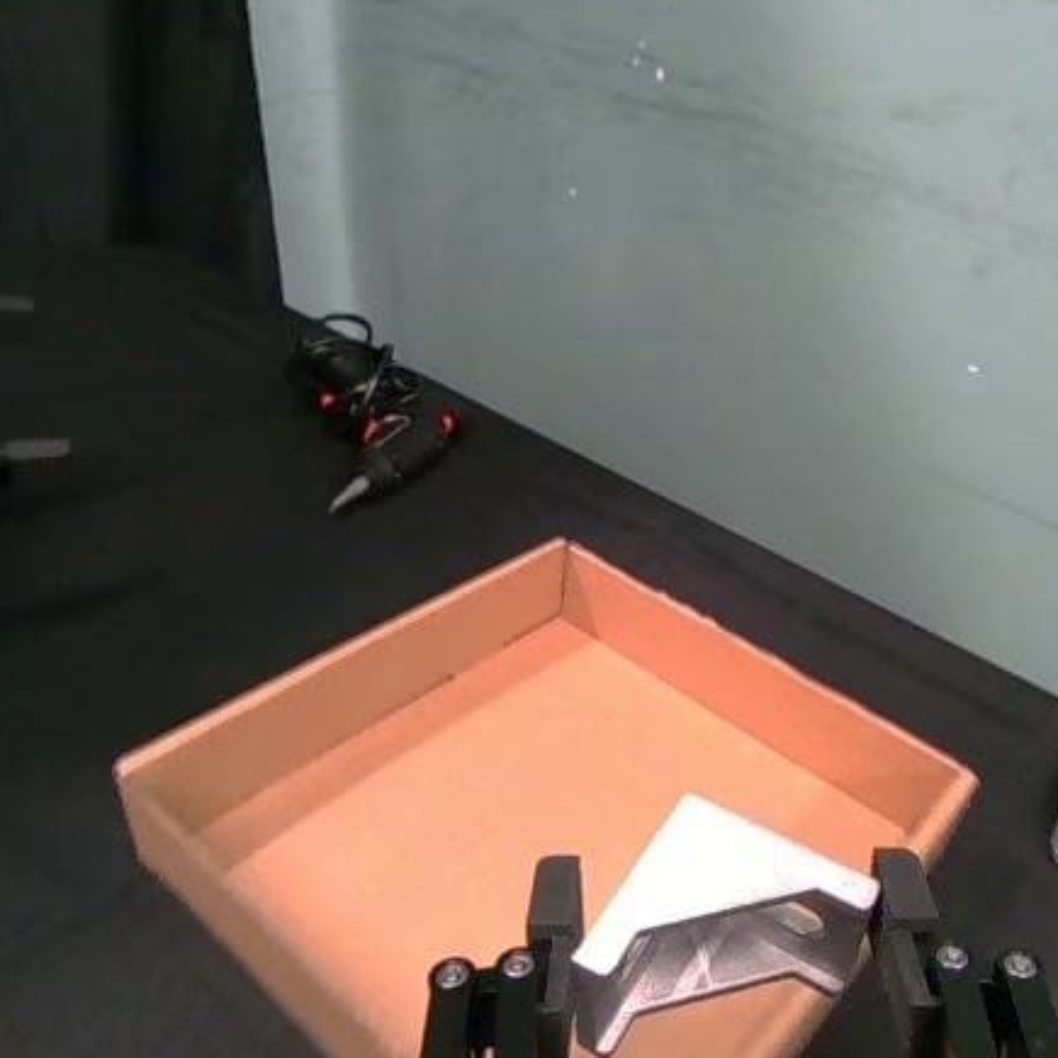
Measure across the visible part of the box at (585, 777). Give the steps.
Physical size ≈ 21.5 cm
Edges: (236, 953), (797, 671)
Apparent size = √((797 - 236)² + (953 - 671)²) = 628 px
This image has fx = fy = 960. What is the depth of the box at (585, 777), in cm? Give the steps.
Distance = focal length · physical size / apparent size = 960 · 21.5 / 628 = 32.9 cm
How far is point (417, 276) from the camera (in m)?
1.054
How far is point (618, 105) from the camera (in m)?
0.806
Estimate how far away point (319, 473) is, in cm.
52.4
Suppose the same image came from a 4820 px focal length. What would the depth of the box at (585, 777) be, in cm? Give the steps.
Distance = focal length · physical size / apparent size = 4820 · 21.5 / 628 = 165.0 cm
